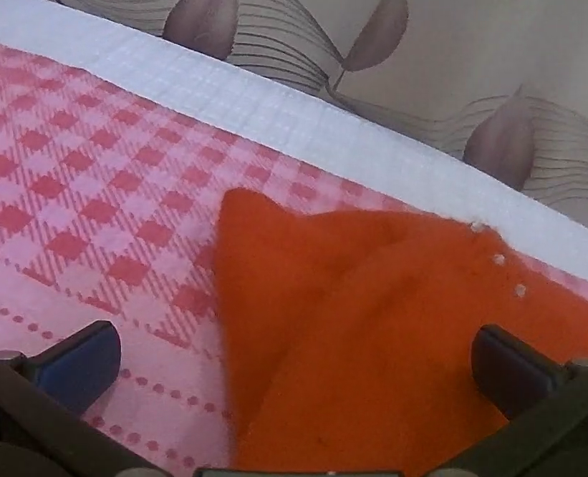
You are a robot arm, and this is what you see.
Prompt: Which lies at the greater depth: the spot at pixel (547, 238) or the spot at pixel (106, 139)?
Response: the spot at pixel (547, 238)

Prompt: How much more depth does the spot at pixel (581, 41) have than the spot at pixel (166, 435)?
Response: approximately 18.2 centimeters

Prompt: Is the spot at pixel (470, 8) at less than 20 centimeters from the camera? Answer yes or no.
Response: no

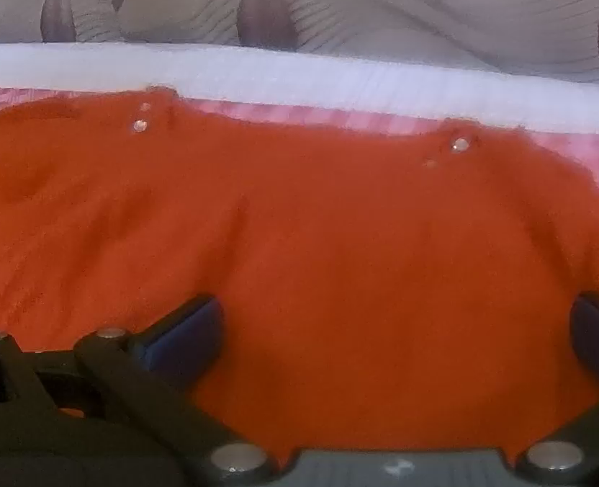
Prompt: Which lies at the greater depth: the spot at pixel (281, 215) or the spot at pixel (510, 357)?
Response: the spot at pixel (281, 215)

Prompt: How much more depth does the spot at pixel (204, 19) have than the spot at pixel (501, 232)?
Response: approximately 22.3 centimeters

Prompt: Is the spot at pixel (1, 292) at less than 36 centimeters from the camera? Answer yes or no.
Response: yes

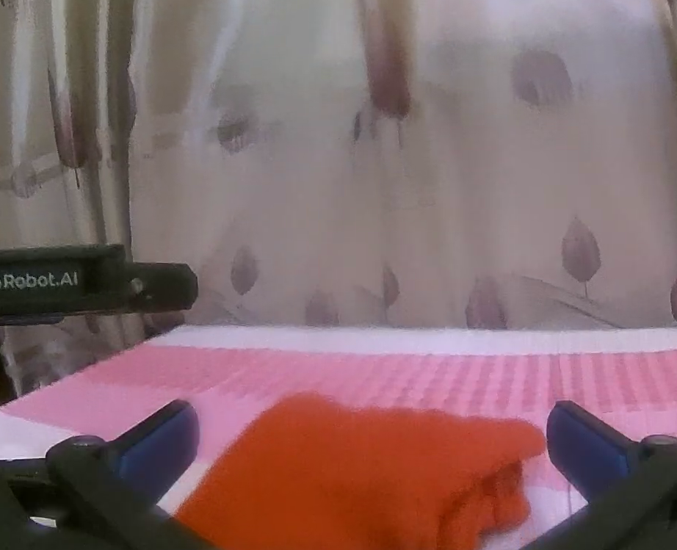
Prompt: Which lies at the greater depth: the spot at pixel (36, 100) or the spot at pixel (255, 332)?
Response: the spot at pixel (36, 100)

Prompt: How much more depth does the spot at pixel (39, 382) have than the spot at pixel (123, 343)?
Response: approximately 16.7 centimeters

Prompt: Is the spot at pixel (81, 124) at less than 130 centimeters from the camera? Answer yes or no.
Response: yes

